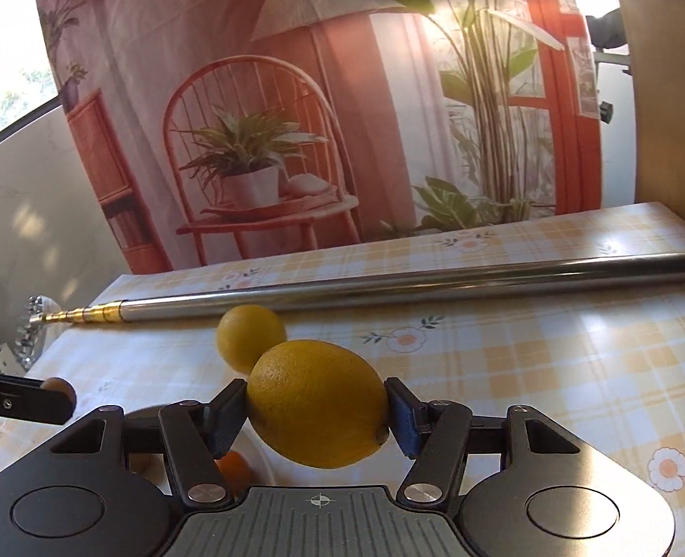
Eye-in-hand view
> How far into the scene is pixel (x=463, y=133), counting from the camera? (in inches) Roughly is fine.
About 24 inches.
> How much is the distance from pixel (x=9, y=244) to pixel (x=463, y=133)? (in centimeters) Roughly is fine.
About 146 centimeters.
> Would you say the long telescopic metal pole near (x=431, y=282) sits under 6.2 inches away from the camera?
No.
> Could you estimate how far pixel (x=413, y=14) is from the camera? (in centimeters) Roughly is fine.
About 51 centimeters.
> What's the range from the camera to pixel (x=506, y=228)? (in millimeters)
About 421 millimeters.
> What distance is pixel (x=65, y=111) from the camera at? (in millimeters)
About 750 millimeters.
